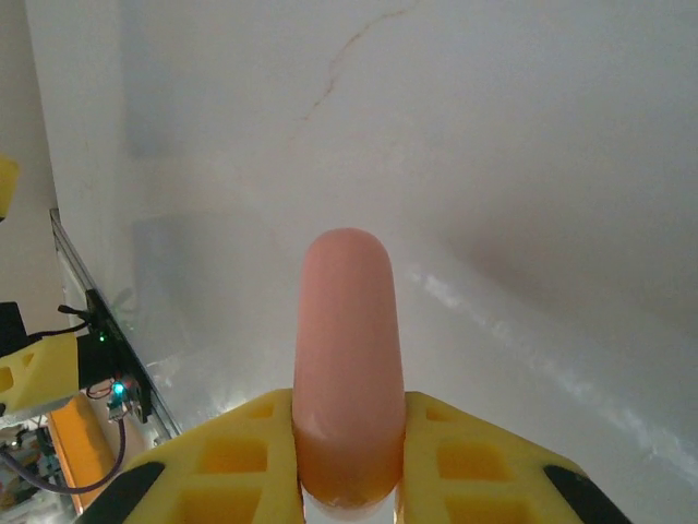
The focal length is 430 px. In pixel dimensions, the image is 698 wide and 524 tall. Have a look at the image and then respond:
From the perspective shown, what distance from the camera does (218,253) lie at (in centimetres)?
25.9

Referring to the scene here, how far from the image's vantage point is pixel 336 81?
0.15 meters

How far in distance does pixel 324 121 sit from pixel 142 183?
0.23 m

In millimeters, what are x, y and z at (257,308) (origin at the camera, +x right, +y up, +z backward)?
(-49, -26, -238)

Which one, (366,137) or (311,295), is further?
(366,137)

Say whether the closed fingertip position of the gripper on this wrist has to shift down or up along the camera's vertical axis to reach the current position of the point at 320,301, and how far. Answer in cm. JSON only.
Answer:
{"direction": "up", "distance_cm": 2.6}

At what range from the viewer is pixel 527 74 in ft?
0.35

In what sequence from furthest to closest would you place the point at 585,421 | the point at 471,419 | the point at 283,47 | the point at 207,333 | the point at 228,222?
the point at 207,333 → the point at 228,222 → the point at 283,47 → the point at 585,421 → the point at 471,419

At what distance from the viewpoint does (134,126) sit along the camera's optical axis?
0.32 metres

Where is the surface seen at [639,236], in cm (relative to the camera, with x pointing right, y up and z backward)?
(6.6, 0.6, -9.6)

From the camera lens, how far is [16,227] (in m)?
0.67

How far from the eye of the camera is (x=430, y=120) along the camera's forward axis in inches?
5.09

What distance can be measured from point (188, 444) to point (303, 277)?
4.0 cm

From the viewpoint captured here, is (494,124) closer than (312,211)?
Yes

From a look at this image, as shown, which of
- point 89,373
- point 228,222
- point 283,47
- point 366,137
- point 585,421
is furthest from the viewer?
point 89,373

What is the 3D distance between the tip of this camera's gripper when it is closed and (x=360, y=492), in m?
0.03

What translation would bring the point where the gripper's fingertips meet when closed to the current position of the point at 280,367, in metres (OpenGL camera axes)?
(-0.037, -0.024, -0.140)

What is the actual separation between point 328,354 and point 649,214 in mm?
77

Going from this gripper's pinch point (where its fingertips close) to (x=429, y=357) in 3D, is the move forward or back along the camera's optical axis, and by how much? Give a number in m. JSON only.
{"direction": "forward", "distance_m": 0.057}

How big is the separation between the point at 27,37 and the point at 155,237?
1.473ft

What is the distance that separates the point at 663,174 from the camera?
0.295 ft

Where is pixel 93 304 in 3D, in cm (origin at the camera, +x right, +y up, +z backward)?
(-33.3, -5.5, -55.8)

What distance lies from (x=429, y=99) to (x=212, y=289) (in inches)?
7.86

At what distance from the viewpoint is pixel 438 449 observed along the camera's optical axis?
0.225ft

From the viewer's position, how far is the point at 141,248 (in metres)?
0.37

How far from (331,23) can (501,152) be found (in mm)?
80

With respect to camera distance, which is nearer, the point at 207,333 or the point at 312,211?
the point at 312,211
